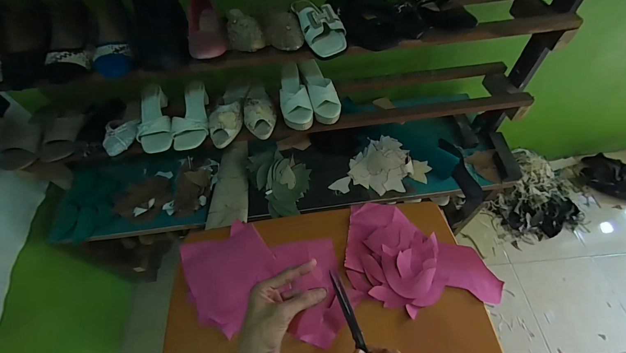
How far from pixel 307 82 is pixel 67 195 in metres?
0.891

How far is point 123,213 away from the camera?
2.977ft

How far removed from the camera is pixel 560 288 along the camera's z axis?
1.313 metres

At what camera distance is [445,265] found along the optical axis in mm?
721

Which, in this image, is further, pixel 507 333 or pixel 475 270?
pixel 507 333

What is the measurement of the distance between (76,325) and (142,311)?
29.3 centimetres

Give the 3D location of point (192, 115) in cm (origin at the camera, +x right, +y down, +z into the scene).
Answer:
(-33.5, -17.0, 81.2)

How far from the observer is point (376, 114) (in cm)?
117.7

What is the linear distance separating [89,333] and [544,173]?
7.083 feet

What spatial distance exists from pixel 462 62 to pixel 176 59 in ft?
3.143

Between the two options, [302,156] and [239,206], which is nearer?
[239,206]

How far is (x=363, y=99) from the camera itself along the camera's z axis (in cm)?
119.3

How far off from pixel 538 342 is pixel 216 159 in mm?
1501

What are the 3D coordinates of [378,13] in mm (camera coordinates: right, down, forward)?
(149, -372, 668)

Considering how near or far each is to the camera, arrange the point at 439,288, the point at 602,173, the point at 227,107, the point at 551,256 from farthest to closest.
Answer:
the point at 602,173 > the point at 551,256 > the point at 227,107 > the point at 439,288

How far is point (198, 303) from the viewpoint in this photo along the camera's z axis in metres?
0.698

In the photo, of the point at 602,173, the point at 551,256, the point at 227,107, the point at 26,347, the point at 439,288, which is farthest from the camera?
the point at 602,173

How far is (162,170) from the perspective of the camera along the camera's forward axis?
1045 millimetres

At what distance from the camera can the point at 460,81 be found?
119.5 centimetres

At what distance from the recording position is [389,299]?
69.1 centimetres

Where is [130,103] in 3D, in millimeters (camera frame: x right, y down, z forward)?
(-533, -211, 850)

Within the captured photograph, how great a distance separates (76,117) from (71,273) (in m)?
0.561

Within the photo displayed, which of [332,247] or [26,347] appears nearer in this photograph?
[332,247]
